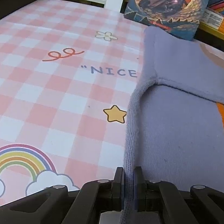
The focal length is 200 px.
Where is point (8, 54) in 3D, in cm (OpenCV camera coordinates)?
(-14.7, -8.2, 25.4)

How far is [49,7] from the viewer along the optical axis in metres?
0.40

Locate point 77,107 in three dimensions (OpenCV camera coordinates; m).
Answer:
(-0.037, -0.005, 0.213)

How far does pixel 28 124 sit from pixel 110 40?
0.22 m

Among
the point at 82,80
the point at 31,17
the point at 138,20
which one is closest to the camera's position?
the point at 82,80

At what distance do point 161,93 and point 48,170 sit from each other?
0.16 meters

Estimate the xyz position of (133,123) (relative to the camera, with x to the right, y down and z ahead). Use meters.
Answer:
(0.021, 0.012, 0.198)

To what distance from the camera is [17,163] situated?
15.5 cm

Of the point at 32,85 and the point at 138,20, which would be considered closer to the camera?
the point at 32,85

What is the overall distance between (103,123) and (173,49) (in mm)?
206

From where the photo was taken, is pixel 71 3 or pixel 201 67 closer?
pixel 201 67

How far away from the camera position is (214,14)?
0.43 metres

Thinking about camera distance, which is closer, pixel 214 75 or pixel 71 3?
pixel 214 75

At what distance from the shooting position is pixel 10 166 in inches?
5.96

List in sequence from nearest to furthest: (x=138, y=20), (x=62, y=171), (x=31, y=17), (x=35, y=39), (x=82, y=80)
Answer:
(x=62, y=171) < (x=82, y=80) < (x=35, y=39) < (x=31, y=17) < (x=138, y=20)

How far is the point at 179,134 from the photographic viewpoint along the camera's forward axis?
207 mm

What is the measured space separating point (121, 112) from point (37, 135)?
0.09m

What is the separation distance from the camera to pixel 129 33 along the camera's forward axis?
0.38m

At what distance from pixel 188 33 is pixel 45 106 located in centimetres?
35.1

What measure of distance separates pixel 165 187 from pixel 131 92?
16.6 centimetres

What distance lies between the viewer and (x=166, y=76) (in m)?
0.27

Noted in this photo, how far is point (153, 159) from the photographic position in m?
0.18

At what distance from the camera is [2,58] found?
9.71 inches
